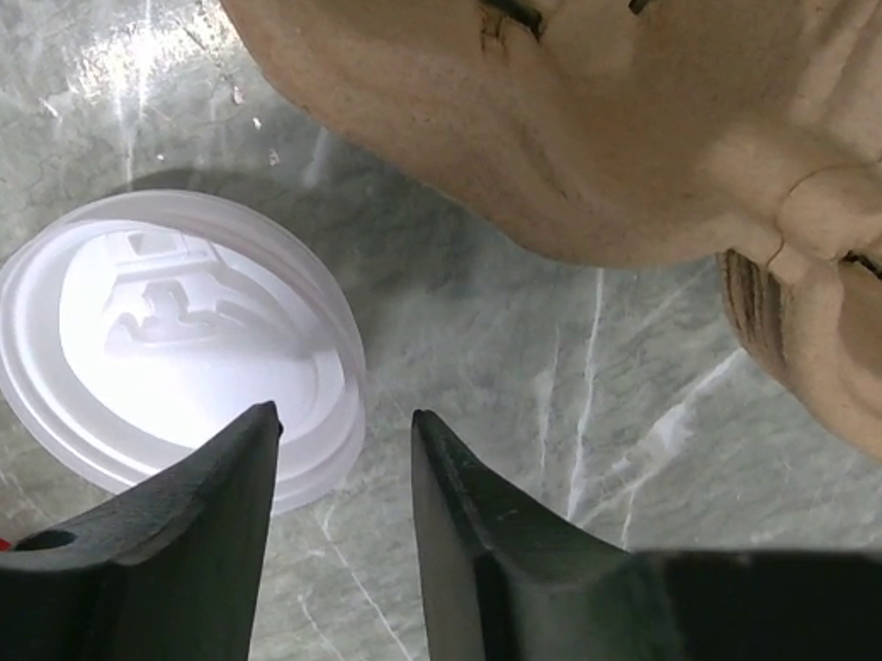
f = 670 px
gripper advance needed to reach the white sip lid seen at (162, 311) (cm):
2.8
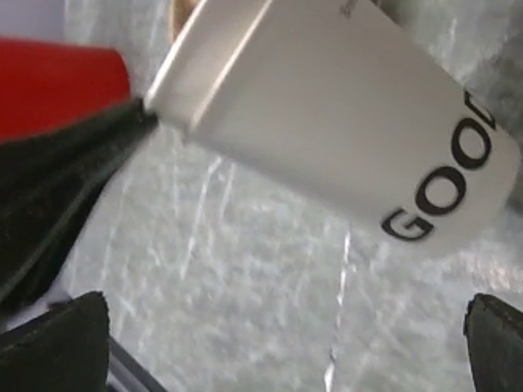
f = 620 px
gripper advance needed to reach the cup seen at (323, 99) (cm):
8.0
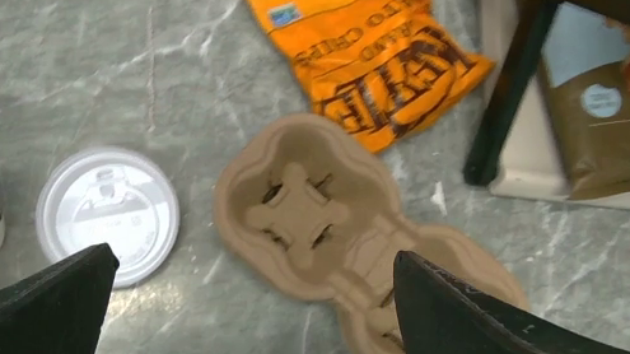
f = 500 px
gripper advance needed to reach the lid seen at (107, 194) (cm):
13.9
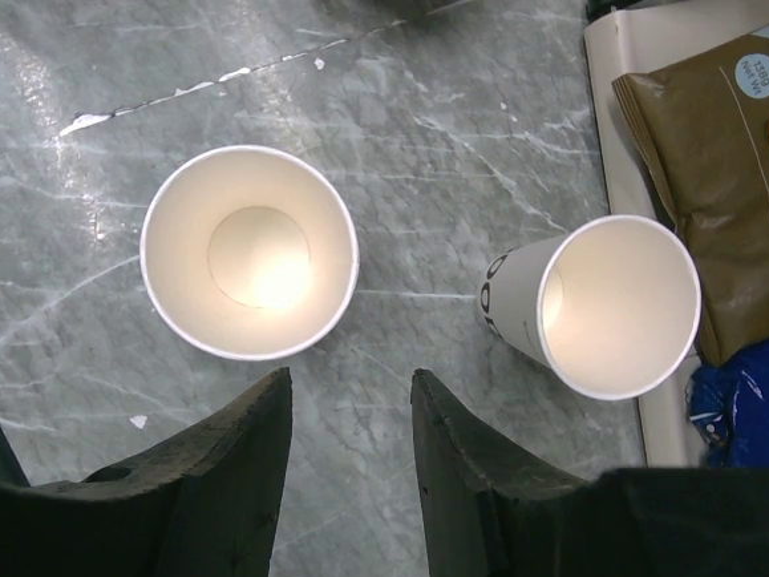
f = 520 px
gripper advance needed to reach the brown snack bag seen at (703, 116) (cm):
20.1
